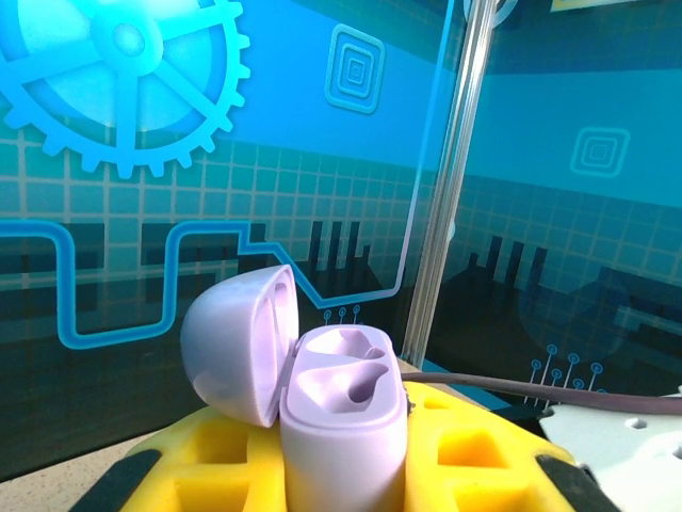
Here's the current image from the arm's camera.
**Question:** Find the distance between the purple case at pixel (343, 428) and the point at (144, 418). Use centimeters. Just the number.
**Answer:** 60.1

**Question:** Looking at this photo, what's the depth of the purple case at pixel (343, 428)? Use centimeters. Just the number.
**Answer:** 5.7

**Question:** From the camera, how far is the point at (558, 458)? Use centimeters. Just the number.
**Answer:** 6.1

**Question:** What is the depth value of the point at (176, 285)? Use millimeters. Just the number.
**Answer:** 543

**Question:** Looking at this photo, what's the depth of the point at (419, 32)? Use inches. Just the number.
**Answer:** 28.4

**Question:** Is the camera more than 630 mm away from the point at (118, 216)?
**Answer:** No

